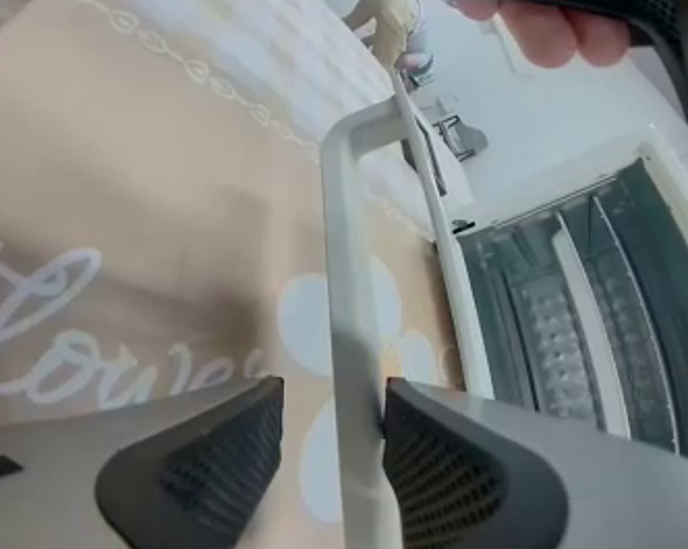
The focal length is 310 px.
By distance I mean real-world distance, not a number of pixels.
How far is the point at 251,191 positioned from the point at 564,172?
0.30m

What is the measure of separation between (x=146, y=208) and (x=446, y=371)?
28.3 cm

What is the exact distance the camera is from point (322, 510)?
138 mm

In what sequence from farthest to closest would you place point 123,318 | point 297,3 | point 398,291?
point 297,3
point 398,291
point 123,318

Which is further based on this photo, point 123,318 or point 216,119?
point 216,119

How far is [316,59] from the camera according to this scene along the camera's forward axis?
288 millimetres

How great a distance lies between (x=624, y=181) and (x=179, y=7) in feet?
1.38

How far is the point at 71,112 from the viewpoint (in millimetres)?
91

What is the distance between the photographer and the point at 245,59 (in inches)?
7.55

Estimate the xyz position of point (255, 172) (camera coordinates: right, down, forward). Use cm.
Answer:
(-5.1, -5.8, 17.1)

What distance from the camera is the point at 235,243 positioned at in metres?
0.15

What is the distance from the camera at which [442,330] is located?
318 mm

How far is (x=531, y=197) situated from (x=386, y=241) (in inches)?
6.60

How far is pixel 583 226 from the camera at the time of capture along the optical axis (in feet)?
0.98

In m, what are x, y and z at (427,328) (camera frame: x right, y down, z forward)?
(0.078, 0.051, 0.291)

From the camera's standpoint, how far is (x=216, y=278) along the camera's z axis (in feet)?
0.43

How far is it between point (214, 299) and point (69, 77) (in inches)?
4.62

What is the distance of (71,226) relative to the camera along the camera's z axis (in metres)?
0.09

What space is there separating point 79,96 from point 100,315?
0.09 meters

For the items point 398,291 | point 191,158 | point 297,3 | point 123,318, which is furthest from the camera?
point 297,3

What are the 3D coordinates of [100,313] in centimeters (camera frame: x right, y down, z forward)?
(-8.2, 1.5, 9.1)

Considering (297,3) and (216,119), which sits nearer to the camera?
(216,119)
